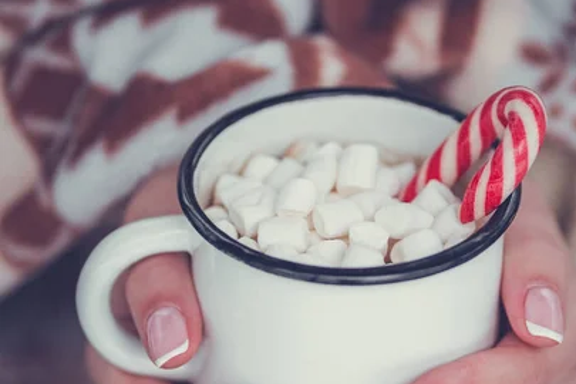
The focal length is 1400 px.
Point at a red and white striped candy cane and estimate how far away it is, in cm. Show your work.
Location: (477, 140)
Edge pixels: (403, 201), (541, 100)
Apparent size = √((541 - 403)² + (201 - 100)²) = 171 px
Physical size ≈ 4.3 cm
Depth = focal length · physical size / apparent size = 1400 · 4.3 / 171 = 35.2 cm
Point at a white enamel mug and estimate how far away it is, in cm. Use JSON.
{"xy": [307, 307], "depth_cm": 33.0}
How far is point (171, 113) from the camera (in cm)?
45.6
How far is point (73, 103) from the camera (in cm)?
48.3
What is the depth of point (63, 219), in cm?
47.4
